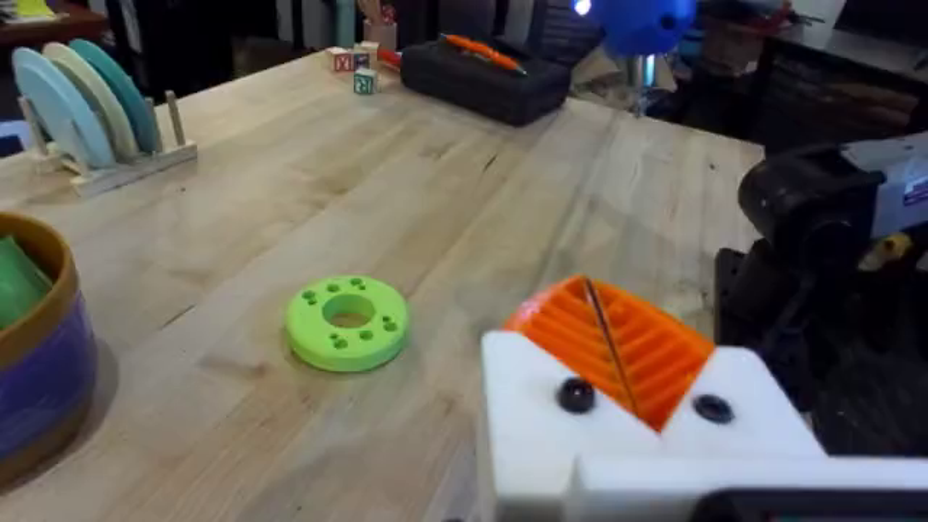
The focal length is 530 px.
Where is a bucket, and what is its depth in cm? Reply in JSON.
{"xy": [47, 341], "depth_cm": 25.3}
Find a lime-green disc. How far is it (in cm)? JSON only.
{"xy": [345, 312], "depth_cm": 40.7}
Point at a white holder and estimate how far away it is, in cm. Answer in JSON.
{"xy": [94, 180], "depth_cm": 50.0}
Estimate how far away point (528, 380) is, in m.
0.114
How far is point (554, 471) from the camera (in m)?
0.093
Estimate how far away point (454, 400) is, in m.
0.358
